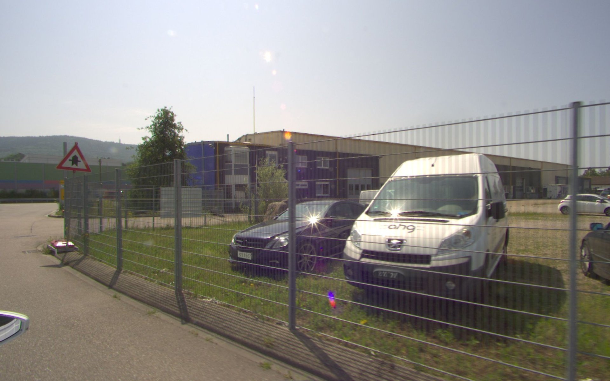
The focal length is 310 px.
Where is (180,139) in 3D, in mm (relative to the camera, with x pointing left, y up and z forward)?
(12730, 5528, 31778)

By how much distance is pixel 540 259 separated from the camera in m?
7.23

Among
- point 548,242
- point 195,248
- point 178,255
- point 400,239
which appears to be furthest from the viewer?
point 548,242

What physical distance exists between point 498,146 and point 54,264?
9057 mm

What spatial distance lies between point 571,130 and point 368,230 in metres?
2.64

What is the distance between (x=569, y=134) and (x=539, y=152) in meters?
0.20

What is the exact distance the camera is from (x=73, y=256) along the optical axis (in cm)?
808

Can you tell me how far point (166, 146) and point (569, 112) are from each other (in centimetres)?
3170

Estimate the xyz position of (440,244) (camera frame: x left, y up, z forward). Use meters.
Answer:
(-1.56, -0.54, 3.62)

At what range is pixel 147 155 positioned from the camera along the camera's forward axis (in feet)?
94.9

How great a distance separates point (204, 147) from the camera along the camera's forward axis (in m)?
33.3

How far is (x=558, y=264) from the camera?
6676mm

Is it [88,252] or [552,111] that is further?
[88,252]

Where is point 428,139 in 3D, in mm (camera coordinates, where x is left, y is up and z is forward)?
(-1047, 464, 2662)

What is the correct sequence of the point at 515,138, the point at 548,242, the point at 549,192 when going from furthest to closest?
the point at 549,192, the point at 548,242, the point at 515,138

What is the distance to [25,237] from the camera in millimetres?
11619

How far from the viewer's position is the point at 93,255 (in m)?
8.02

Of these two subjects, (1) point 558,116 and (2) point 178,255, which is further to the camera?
(2) point 178,255

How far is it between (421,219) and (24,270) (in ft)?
26.5

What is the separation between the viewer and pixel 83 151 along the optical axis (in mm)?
8927

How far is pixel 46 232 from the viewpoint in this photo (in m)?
13.6

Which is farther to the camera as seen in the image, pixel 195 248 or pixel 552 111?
pixel 195 248

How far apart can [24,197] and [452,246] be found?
70.6 metres
